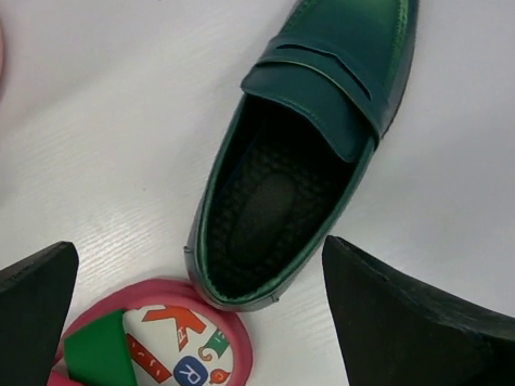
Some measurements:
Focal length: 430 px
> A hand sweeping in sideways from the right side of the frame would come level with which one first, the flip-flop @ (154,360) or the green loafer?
The green loafer.
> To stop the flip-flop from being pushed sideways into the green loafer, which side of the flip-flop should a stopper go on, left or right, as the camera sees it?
Right.
